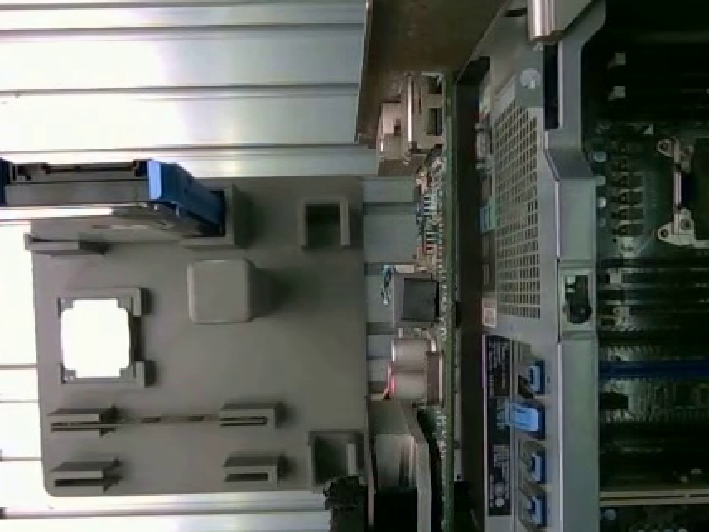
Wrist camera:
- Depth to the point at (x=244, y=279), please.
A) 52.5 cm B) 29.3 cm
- B) 29.3 cm
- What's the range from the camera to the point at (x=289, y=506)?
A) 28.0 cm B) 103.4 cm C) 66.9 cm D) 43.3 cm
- D) 43.3 cm
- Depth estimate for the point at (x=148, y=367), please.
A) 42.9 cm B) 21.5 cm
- A) 42.9 cm
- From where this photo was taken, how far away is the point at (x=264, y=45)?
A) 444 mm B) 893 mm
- A) 444 mm
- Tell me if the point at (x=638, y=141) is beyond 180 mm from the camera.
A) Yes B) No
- A) Yes
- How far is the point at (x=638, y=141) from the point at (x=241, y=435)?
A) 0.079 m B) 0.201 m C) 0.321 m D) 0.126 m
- C) 0.321 m
